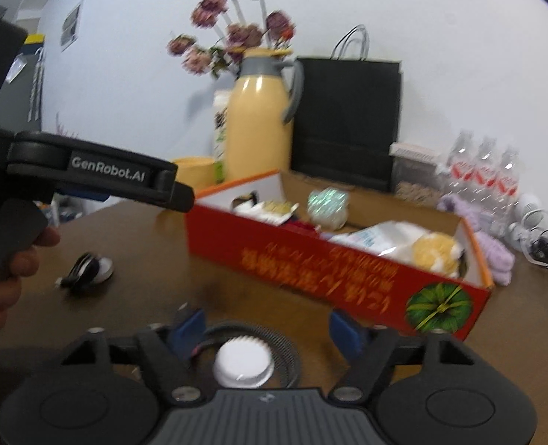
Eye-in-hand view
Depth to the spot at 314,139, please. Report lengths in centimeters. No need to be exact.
~62 cm
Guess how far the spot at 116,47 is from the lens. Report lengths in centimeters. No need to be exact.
~102 cm
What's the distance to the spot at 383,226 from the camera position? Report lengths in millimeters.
~278 mm
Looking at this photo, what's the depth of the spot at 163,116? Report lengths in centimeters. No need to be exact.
~99 cm
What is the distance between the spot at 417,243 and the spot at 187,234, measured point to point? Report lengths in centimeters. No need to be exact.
~28 cm
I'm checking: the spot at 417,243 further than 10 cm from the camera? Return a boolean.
true
